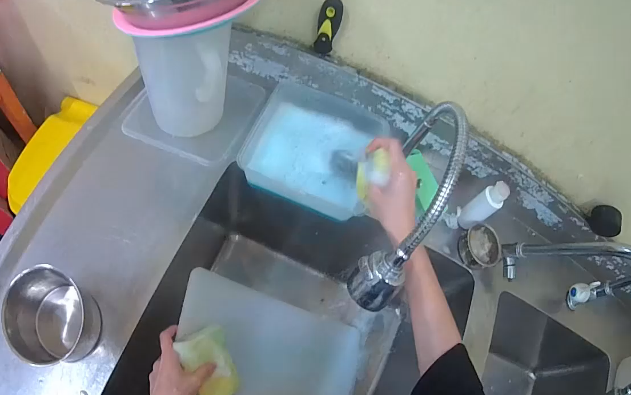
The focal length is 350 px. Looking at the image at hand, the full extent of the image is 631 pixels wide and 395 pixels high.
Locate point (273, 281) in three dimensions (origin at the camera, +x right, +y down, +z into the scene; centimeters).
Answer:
(-9.3, 18.7, 76.7)

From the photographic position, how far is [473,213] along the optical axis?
1.817ft

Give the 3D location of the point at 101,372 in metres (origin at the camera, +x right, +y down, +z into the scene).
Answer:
(-0.273, 0.224, 0.352)

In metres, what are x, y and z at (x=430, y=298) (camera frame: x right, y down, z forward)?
(0.138, 0.113, 0.384)

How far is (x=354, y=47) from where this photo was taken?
529mm

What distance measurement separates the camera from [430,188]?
58.9 cm

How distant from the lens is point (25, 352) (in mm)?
337

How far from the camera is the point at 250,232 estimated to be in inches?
30.18

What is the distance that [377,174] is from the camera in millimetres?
428

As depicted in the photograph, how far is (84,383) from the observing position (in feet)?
1.101

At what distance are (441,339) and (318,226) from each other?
1.198ft

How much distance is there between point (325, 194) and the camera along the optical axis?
527 mm

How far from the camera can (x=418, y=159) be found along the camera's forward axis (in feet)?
1.950
